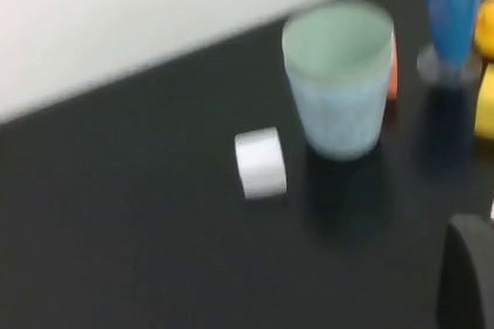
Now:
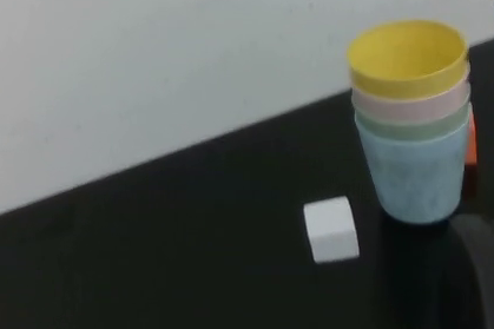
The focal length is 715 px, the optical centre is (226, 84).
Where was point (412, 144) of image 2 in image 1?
[340, 91]
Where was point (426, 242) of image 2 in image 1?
[348, 176]
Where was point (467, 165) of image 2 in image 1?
[388, 100]
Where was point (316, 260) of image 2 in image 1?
[246, 195]
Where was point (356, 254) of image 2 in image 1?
[284, 188]
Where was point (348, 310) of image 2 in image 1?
[276, 244]
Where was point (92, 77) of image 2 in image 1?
[16, 9]
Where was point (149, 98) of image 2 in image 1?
[76, 29]
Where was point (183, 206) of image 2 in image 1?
[115, 139]
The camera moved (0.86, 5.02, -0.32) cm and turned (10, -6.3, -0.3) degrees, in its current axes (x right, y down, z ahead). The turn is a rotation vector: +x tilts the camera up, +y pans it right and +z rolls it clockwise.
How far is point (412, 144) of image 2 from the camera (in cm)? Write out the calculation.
In image 1: (340, 91)
Lens distortion: small
With the camera's turn undone = (340, 91) rotated by (-10, 6.3, 0.3) degrees = (425, 220)
Parallax in y = 220 − 144 = 76 px
Pixels from centre = 220 − 84 = 136 px
Depth = (focal length × move down − pixels from centre × move ahead) / parallax = (715 × 5.02 − 136 × (-0.32)) / 76 = (3589.3 − (-43.52)) / 76 = 3632.82 / 76 = 47.8 cm
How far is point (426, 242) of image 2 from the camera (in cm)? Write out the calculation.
In image 1: (348, 176)
Lens distortion: small
With the camera's turn undone = (348, 176) rotated by (-10, 6.3, 0.3) degrees = (437, 312)
Parallax in y = 312 − 242 = 70 px
Pixels from centre = 312 − 84 = 228 px
Depth = (focal length × move down − pixels from centre × move ahead) / parallax = (715 × 5.02 − 228 × (-0.32)) / 70 = (3589.3 − (-72.96)) / 70 = 3662.26 / 70 = 52.3 cm
